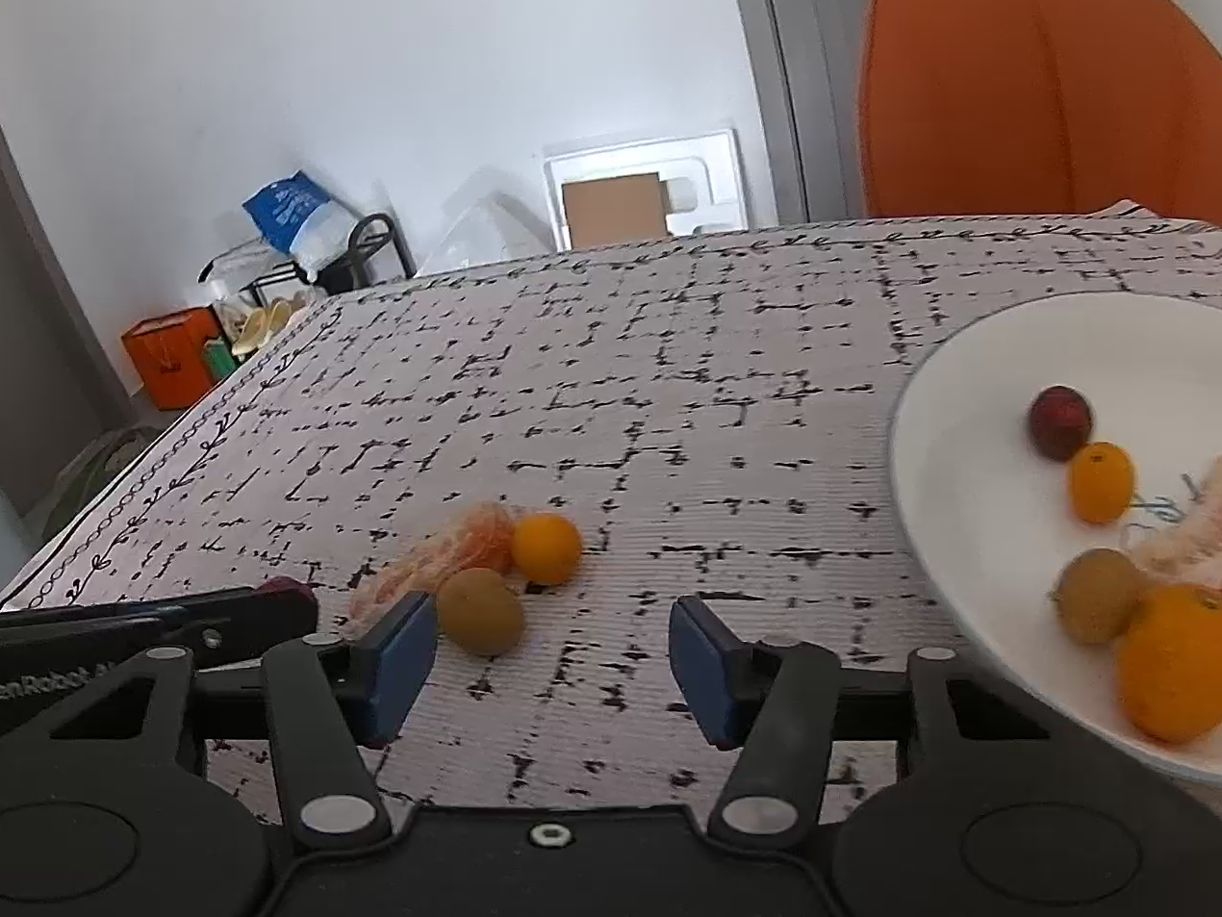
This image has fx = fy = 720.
[request] Assess: is the kiwi too wide for a finger spread of 71mm?
[reply] no
[request] Please state whether the white plate @ (964, 398) is down or up from the kiwi in the image frame.
[reply] up
[request] I need the white plate @ (964, 398) at the kiwi. Do I move it left or right in the picture?
[reply] left
